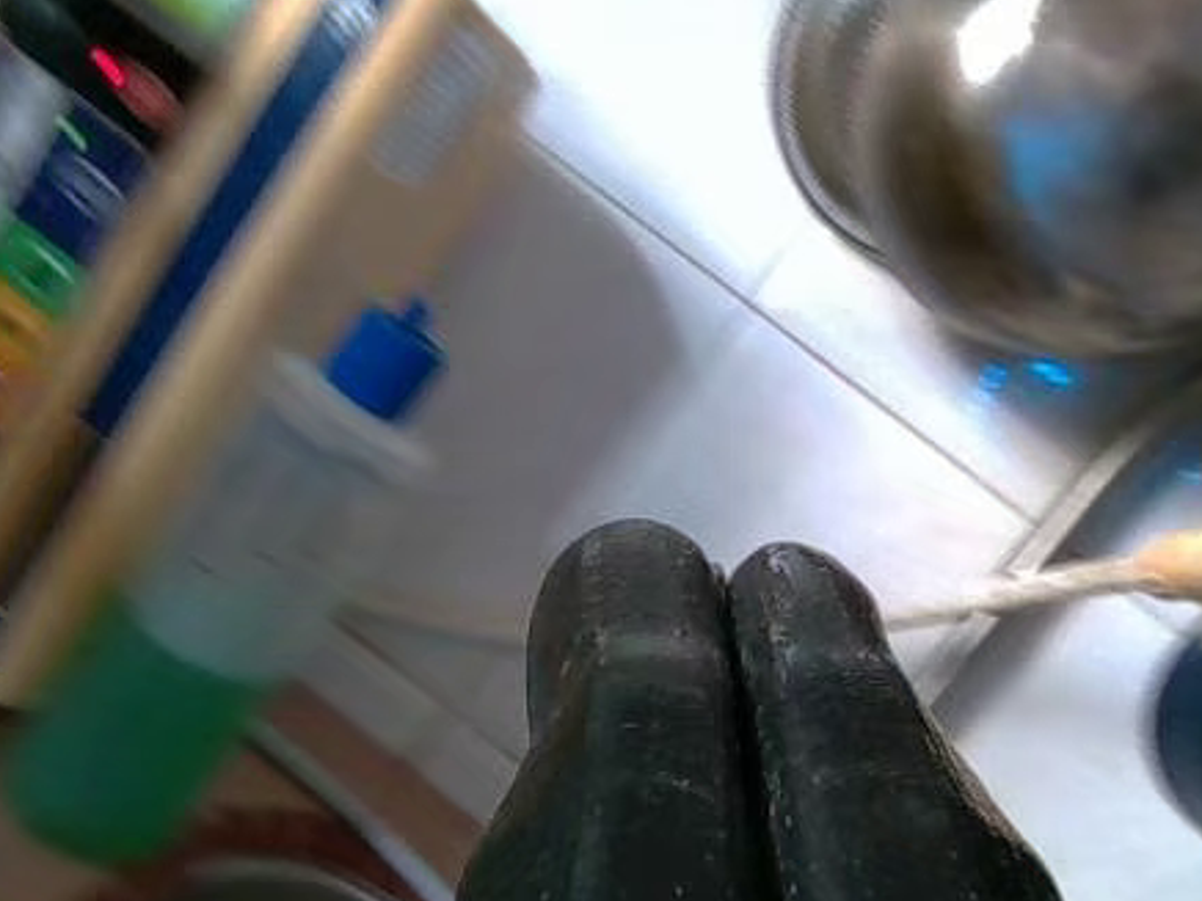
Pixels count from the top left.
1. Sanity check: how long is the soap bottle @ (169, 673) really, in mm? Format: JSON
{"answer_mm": 206}
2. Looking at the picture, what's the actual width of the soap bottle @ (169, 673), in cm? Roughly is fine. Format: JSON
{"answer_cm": 6}
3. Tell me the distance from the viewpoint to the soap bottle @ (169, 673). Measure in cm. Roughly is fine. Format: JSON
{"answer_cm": 34}
